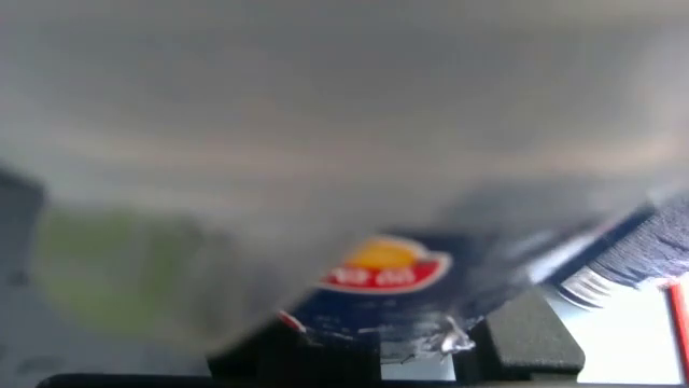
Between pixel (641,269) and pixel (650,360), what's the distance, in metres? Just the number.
0.070
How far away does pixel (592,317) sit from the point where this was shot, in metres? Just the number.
0.227
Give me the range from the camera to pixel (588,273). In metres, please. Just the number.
0.206
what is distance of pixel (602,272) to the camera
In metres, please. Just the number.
0.201
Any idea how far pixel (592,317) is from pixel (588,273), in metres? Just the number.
0.043
